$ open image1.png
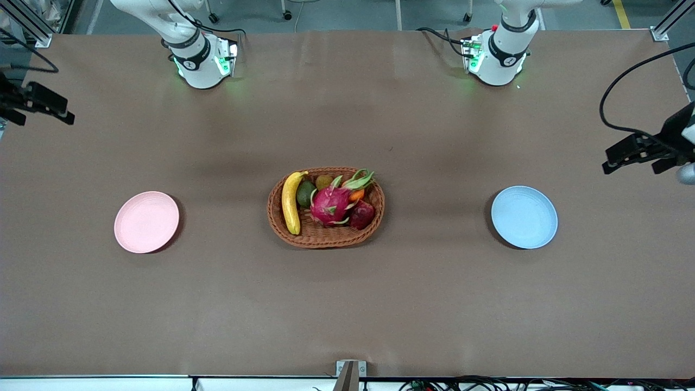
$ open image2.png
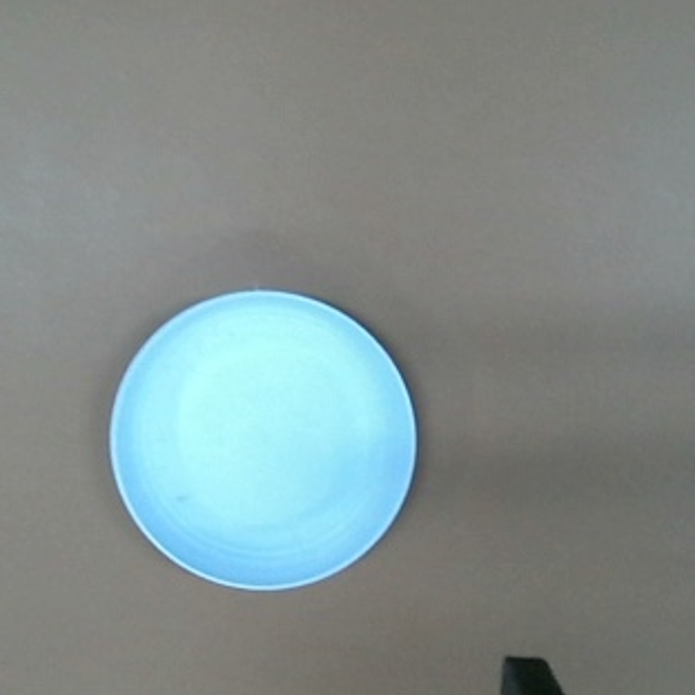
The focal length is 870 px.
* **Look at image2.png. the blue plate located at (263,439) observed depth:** 58.8 cm
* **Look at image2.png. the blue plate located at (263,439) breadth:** 20.2 cm
